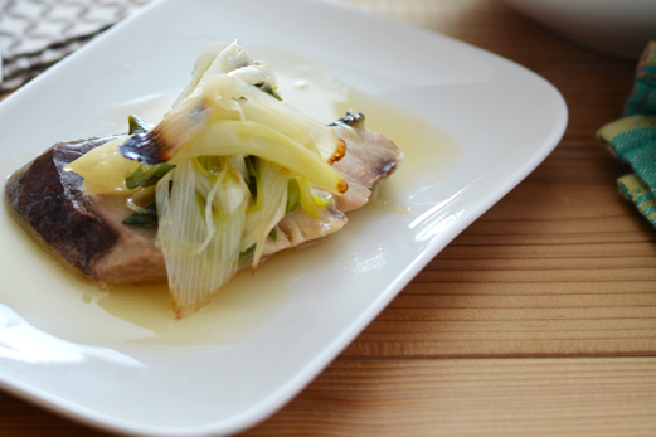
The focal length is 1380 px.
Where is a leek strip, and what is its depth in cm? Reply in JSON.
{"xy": [263, 149], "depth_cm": 39.8}
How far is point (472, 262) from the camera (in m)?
0.427
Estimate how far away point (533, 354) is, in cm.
39.9
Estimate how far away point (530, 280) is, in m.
0.422
